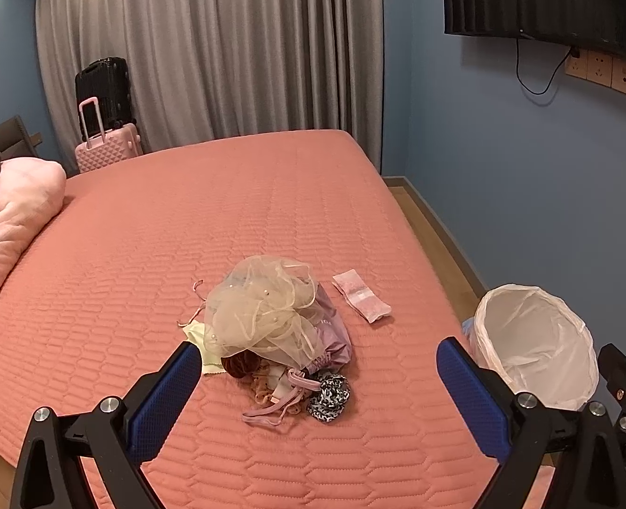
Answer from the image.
> From the camera's viewpoint, is the spot at [420, 61] closer in than the spot at [409, 191]?
Yes.
> For this photo, is the spot at [490, 191] or the spot at [220, 203] closer to the camera?
The spot at [220, 203].
> Give an estimate of the distance between the spot at [409, 191] and the spot at [262, 50].
4 ft.
> In terms of distance from the camera, by what margin does the spot at [385, 160] exceed the spot at [524, 168]?
4 ft.
> Measure the straight-line distance from the spot at [385, 160] to the spot at [490, 191].
3 ft.
> Compute the depth of the spot at [262, 50] in camera coordinates.
5 ft.
> Distance of the spot at [220, 203] relative to the spot at [524, 168]?
3 ft.
